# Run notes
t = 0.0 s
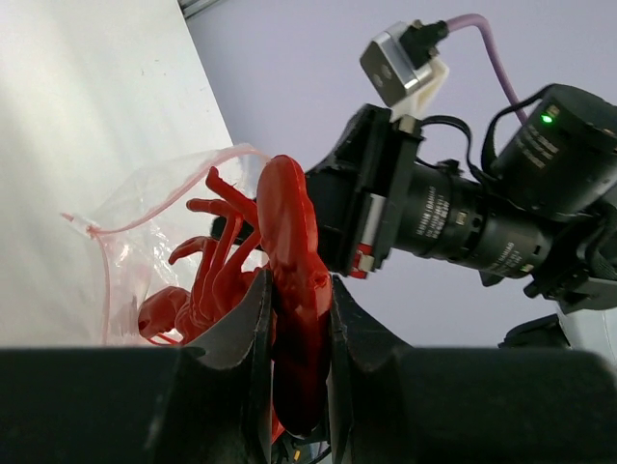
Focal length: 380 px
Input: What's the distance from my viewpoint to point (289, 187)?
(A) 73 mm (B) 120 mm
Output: (B)
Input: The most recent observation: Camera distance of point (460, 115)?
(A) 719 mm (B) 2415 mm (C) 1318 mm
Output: (A)
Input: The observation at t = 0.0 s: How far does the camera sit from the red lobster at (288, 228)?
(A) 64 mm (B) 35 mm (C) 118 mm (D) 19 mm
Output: (C)
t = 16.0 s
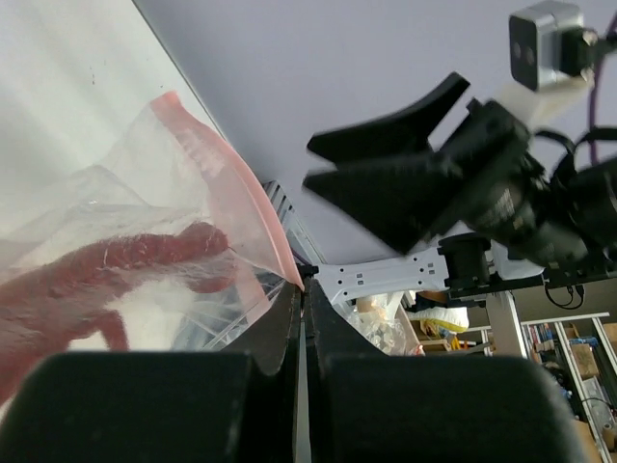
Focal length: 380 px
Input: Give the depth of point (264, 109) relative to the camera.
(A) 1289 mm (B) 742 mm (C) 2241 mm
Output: (B)
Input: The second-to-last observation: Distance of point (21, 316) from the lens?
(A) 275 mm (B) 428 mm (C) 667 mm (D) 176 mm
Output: (A)
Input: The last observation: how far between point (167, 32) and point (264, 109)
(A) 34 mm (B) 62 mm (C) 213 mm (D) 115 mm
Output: (C)
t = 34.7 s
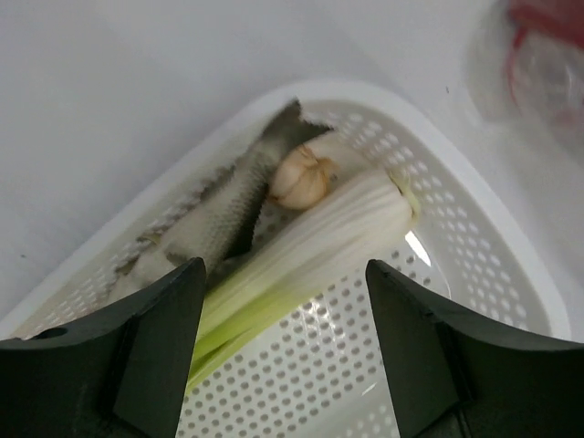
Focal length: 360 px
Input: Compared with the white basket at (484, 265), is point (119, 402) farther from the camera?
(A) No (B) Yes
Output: (A)
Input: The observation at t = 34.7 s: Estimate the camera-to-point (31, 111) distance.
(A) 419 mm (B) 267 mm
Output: (B)
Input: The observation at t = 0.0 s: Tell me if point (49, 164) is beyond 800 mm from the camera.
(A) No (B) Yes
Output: (A)
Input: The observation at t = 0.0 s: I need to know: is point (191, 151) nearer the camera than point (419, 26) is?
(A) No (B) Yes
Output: (A)
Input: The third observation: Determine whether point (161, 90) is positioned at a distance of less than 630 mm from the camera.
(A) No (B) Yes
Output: (B)
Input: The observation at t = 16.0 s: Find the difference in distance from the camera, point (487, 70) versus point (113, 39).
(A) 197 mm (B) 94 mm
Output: (B)
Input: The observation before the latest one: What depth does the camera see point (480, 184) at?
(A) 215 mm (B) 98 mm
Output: (A)
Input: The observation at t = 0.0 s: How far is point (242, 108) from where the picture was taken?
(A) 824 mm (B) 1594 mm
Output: (A)
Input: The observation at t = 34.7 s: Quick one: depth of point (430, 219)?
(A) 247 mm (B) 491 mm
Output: (A)
